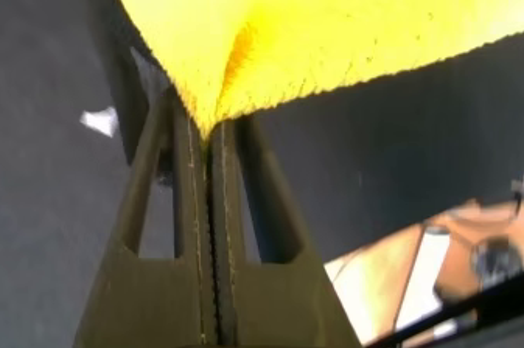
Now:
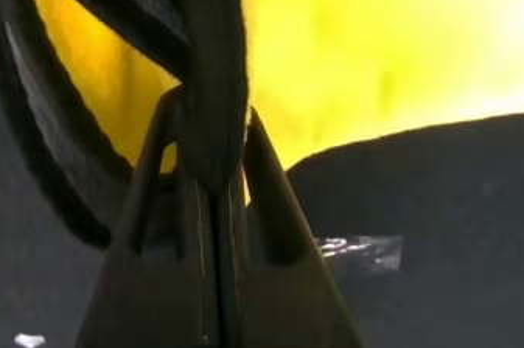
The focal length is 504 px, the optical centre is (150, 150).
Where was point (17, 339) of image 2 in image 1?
[87, 117]
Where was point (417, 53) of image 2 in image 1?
out of view
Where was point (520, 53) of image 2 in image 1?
out of view
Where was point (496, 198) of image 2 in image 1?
out of view
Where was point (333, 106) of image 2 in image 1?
out of view
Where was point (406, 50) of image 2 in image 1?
out of view
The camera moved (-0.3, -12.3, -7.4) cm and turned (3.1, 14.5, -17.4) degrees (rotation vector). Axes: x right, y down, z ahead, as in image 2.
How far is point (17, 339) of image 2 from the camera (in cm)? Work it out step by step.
In image 1: (87, 117)
Lens distortion: small
Without the rotation = (87, 117) rotated by (-3.1, -14.5, 17.4) degrees = (-38, 104)
Disparity in y = 104 - 339 = -235 px
Pixels from centre = 104 - 150 = -46 px
Depth = (focal length × move down - pixels from centre × move ahead) / disparity = (504 × (-12.3) - (-46) × (-7.4)) / (-235) = (-6199.2 - 340.4) / (-235) = -6539.6 / (-235) = 27.8 cm
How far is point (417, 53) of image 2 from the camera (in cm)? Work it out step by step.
In image 1: out of view, so can't triangulate
Estimated depth ≈ 20.5 cm
